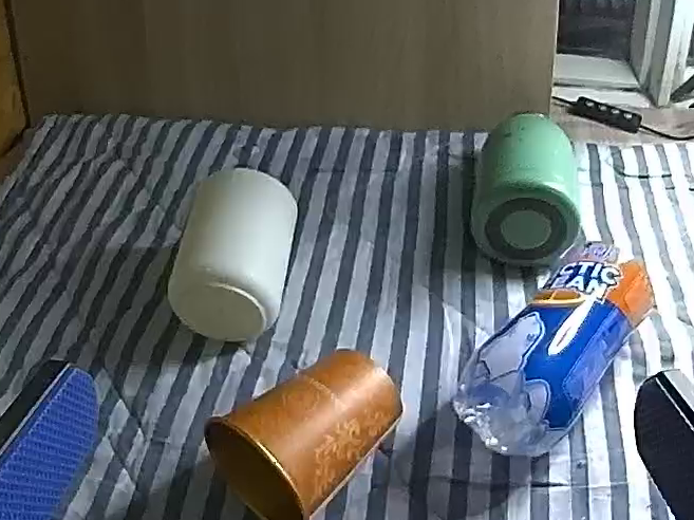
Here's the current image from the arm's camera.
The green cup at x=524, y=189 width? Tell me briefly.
Just about 73 mm.

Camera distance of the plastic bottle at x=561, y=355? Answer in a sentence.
The plastic bottle at x=561, y=355 sits about 314 mm away.

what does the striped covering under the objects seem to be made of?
fabric, by the look of it

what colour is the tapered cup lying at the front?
it's a coppery orange.

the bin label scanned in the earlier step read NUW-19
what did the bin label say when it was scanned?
NUW-19

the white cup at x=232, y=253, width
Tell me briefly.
Approximately 71 mm.

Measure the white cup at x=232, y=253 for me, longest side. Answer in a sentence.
It's about 116 mm long.

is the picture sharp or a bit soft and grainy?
a bit soft and grainy

